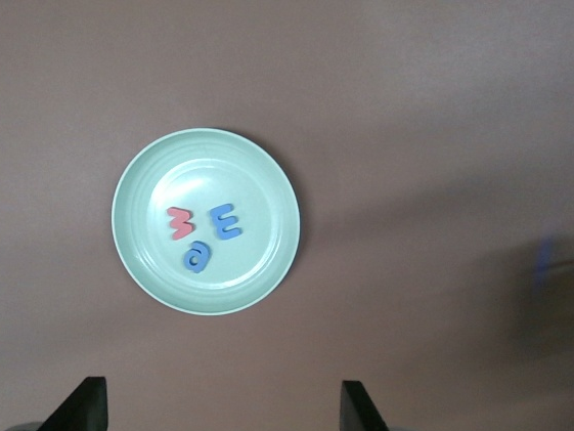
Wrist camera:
- the green plate width (real): 19.8 centimetres
- the green plate depth (from camera): 43.3 centimetres
